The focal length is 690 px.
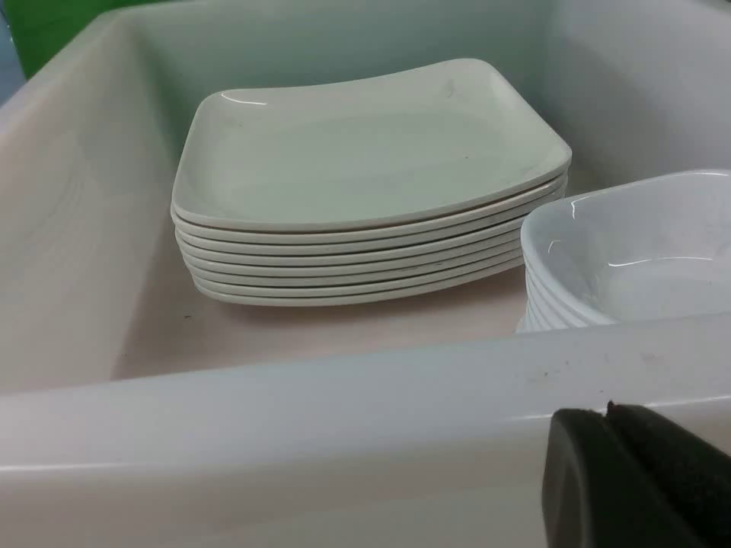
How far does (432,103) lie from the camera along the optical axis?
507 millimetres

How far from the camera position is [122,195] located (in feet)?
1.407

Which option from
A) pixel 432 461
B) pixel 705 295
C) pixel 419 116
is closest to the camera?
pixel 432 461

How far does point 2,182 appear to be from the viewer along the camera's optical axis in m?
0.293

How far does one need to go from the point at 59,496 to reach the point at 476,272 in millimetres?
276

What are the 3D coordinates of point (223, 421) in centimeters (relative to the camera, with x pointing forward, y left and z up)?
(14.3, 3.0, -3.1)

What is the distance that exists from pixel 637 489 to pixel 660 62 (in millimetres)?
380

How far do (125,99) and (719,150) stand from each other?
0.362 m

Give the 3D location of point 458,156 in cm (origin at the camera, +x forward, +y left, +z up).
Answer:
(44.1, -5.9, 7.5)

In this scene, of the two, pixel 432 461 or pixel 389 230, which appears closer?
pixel 432 461

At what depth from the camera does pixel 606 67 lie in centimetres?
47.4

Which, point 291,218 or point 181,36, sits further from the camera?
point 181,36

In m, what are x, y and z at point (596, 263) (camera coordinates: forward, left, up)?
(0.274, -0.091, 0.004)

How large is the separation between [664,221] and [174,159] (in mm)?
388

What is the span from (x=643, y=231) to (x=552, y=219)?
45 millimetres

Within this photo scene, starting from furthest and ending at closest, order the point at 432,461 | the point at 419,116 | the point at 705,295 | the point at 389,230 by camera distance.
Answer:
the point at 419,116, the point at 389,230, the point at 705,295, the point at 432,461

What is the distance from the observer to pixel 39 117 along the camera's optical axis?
33.6 centimetres

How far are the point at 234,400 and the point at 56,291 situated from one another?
214mm

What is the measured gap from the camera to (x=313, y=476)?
138mm

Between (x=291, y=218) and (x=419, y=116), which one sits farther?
(x=419, y=116)

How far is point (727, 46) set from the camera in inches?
13.92

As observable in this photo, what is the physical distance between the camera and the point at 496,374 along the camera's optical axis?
0.149m

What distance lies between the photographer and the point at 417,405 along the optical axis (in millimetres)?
143
